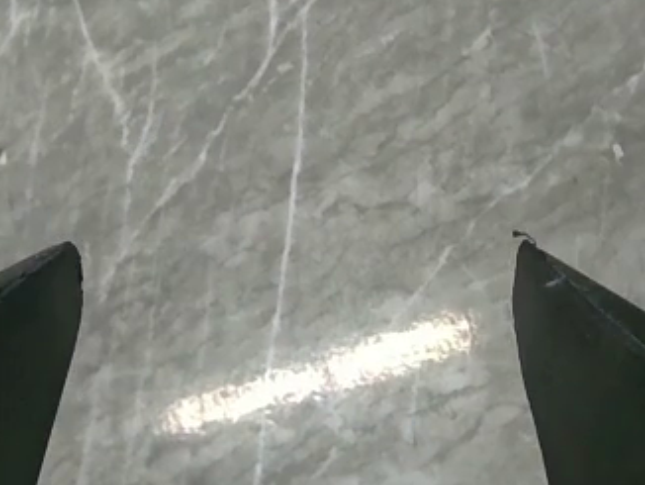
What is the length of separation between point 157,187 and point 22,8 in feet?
0.59

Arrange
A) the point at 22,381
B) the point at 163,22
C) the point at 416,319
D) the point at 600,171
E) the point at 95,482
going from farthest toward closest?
the point at 163,22
the point at 95,482
the point at 416,319
the point at 600,171
the point at 22,381

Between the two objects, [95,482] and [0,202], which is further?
[0,202]

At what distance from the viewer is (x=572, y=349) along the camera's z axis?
117 mm

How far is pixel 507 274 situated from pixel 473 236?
0.075ft

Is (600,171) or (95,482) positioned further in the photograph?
(95,482)

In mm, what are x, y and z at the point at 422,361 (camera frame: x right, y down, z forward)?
(45, 52, 354)

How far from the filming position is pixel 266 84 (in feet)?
1.36

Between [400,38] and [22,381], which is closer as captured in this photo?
[22,381]

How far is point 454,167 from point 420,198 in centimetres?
2.2

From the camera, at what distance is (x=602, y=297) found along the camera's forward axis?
11.8 centimetres

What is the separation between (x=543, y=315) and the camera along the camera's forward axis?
13.1 cm

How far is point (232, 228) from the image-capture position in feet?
1.34

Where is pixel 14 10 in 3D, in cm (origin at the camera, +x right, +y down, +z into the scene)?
(-20.7, -15.5, 50.8)

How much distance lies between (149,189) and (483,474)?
23.0 centimetres

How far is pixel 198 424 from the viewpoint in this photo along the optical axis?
1.305 feet

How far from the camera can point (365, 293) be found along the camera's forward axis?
0.37 metres

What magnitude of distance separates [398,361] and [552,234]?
0.09 m

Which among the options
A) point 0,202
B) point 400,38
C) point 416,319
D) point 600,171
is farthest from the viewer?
point 0,202

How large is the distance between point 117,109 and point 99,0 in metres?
0.08

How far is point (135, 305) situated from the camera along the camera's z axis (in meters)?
0.42

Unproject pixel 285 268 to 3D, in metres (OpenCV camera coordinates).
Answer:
(-0.018, 0.012, 0.391)

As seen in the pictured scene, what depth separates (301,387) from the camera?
37.7cm
